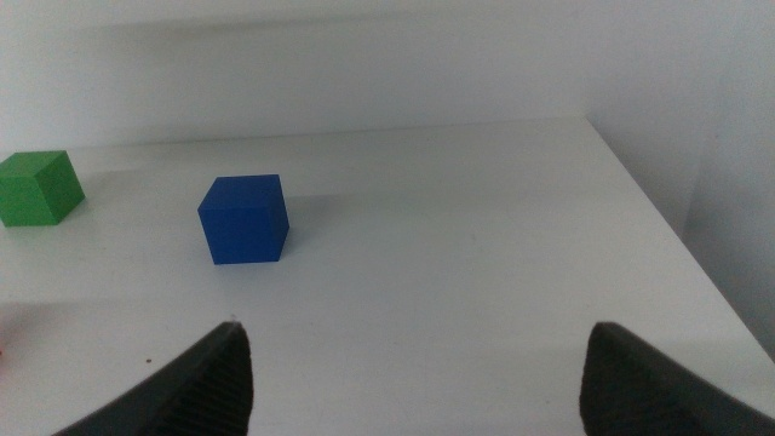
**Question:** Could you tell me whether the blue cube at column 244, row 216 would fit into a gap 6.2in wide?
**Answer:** yes

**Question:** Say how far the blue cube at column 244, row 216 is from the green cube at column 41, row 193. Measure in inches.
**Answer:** 8.4in

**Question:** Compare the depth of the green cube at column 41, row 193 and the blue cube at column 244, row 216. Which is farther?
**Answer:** the green cube

